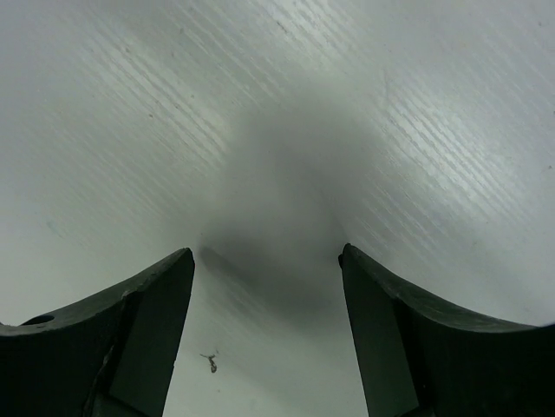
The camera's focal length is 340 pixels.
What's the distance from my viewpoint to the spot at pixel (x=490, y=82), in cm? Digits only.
12.0
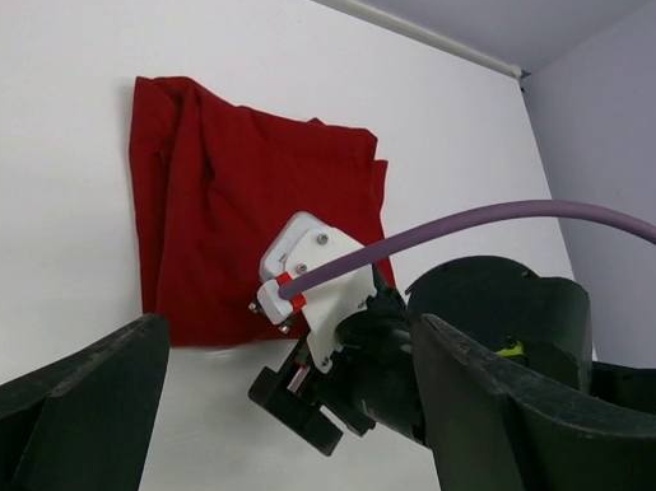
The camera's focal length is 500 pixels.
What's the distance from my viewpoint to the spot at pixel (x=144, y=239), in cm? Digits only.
36.9
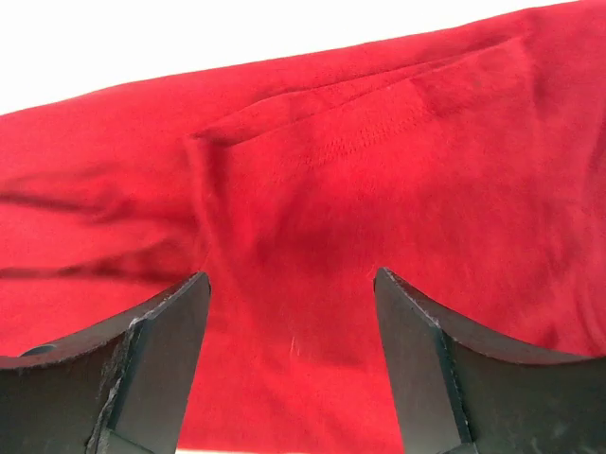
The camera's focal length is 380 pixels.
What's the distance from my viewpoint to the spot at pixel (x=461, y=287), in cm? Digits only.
20.4
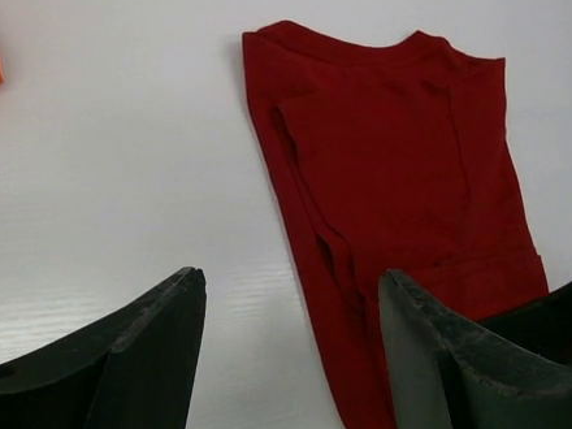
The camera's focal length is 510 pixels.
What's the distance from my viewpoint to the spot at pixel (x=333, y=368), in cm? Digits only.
37.5
